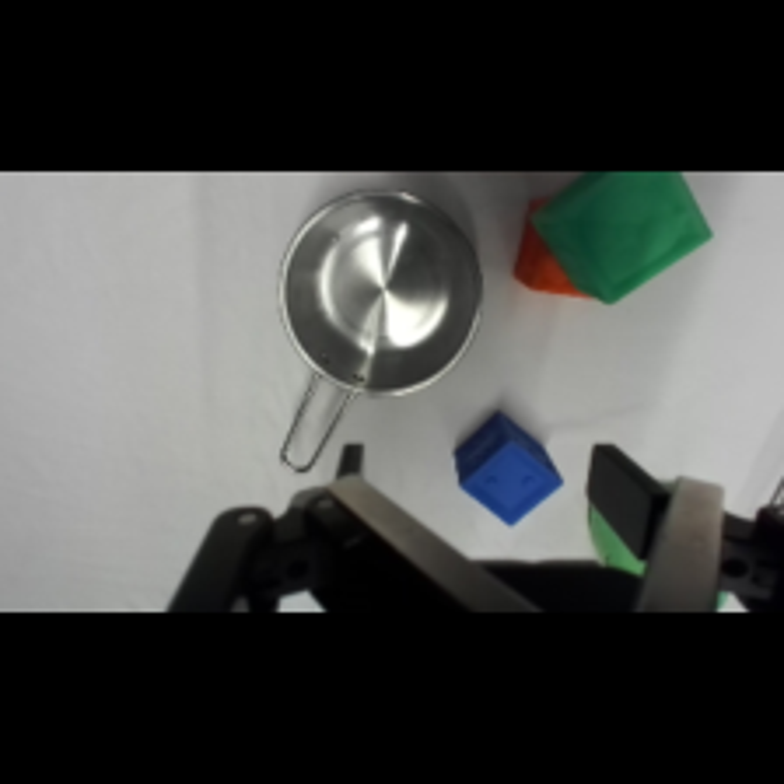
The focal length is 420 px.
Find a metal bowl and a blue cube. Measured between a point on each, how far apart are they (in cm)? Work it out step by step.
Metal bowl: pixel (383, 288), depth: about 31.4 cm
Blue cube: pixel (509, 467), depth: about 31.3 cm
Offset in the image plane: about 16.2 cm
Depth offset = 31.4 - 31.3 = 0.1 cm
Straight-line distance = sqrt(offset in the image plane^2 + depth offset^2) = sqrt(16.2^2 + 0.1^2) = 16.2 cm
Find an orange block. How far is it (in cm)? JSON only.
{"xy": [540, 267], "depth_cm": 26.9}
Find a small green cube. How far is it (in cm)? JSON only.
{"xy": [621, 232], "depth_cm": 21.4}
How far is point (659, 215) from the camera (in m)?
0.21
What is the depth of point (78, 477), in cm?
39.2
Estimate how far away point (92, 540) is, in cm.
41.9
